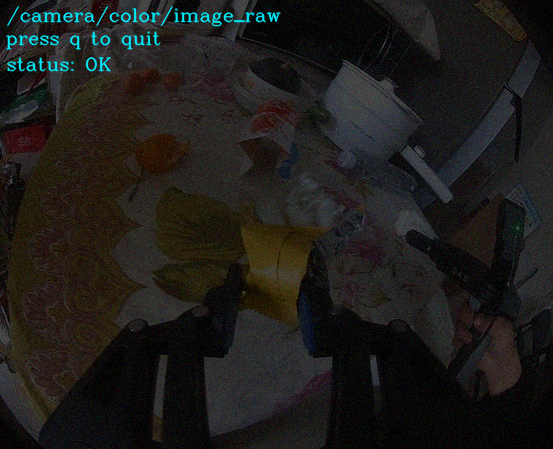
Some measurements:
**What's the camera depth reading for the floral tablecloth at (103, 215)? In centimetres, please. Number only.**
16.3

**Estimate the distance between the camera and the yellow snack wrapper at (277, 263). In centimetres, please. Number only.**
10.7

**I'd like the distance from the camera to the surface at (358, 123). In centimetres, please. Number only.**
36.1

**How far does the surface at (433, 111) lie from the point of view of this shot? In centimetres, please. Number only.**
47.4

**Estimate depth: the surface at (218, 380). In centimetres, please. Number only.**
12.8

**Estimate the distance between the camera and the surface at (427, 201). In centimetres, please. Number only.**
54.2

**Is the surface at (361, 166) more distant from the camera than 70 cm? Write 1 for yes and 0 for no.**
0

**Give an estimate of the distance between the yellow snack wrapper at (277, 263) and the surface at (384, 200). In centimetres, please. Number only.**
37.4

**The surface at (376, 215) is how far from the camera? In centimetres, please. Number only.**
34.3

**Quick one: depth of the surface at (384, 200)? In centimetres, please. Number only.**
39.1

